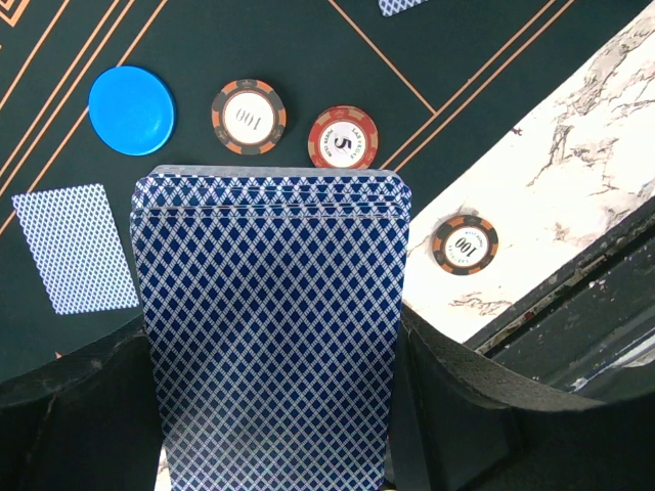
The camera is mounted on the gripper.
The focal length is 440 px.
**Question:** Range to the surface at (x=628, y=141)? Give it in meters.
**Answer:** Roughly 0.270 meters.

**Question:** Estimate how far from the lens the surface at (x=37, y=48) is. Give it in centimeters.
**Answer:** Roughly 24.2 centimeters.

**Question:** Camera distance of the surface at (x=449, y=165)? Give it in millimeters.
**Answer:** Roughly 271 millimeters.

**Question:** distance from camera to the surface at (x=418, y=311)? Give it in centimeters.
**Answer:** Roughly 30.9 centimeters.

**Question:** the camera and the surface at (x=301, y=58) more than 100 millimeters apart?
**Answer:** Yep.

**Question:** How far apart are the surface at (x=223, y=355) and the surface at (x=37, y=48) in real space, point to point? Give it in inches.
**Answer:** Roughly 9.3 inches.

